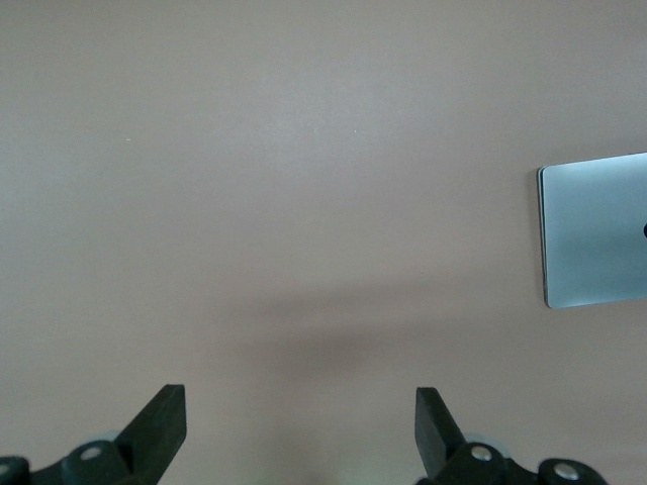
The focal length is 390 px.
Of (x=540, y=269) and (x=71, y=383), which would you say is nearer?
(x=540, y=269)

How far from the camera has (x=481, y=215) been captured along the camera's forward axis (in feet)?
1.861

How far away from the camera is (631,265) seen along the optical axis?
566 mm

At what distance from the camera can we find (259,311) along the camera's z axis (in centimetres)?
59.5

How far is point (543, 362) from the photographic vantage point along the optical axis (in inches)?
23.38

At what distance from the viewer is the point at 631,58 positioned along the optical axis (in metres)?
0.533

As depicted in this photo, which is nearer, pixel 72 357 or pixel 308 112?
pixel 308 112

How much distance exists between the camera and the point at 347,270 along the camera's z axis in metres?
0.583

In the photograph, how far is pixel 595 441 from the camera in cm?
60.7

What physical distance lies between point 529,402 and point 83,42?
847 mm

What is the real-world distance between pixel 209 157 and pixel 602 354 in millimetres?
657

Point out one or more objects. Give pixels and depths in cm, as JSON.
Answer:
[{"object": "laptop", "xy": [596, 229], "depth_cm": 56.0}]

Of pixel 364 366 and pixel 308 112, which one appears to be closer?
pixel 308 112

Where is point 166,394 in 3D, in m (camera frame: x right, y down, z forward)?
(-0.057, 0.053, 0.139)

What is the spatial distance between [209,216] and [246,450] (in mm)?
378

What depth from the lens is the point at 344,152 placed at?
0.560 metres

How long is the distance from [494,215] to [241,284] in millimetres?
387

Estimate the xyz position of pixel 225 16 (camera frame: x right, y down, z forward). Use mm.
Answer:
(-140, -319, 539)
